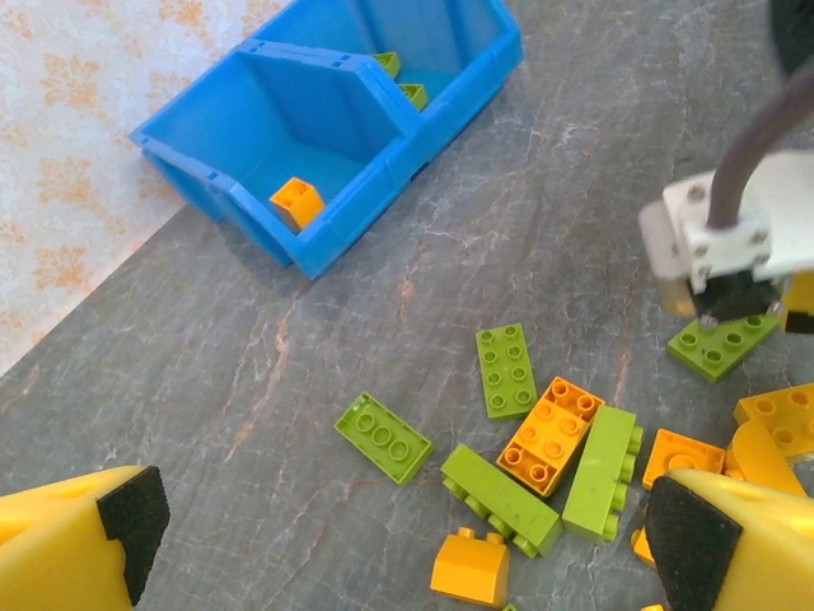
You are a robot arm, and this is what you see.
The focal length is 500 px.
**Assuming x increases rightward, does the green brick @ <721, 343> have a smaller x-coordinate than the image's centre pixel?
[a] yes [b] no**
[b] no

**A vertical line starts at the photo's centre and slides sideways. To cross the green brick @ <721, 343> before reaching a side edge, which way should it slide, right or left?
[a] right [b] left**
[a] right

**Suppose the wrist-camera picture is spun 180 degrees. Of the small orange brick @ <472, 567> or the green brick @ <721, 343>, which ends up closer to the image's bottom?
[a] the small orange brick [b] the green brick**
[b] the green brick

